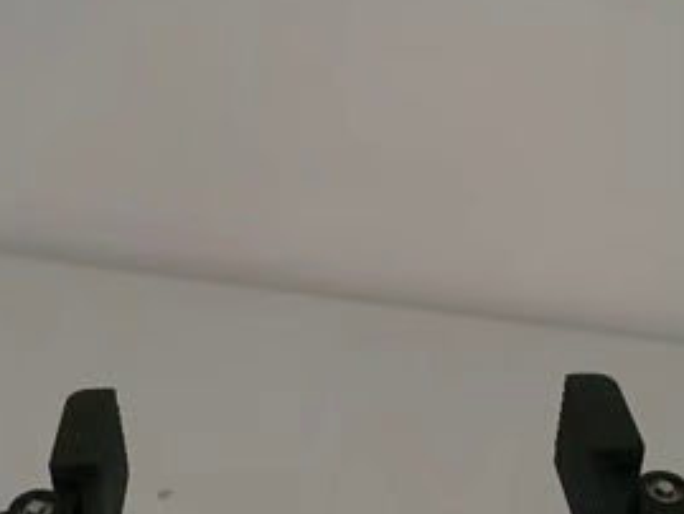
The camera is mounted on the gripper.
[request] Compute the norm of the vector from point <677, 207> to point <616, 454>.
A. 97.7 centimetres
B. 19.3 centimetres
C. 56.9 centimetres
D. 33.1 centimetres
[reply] D
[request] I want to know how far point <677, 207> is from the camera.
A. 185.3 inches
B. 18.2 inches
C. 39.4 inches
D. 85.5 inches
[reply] B
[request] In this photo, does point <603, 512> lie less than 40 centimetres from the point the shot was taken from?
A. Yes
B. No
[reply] A
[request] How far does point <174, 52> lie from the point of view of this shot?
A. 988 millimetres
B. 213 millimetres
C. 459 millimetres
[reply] C
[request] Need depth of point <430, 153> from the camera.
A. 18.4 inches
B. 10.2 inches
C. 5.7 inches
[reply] A
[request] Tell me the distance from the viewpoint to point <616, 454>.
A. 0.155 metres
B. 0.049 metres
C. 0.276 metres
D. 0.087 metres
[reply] A
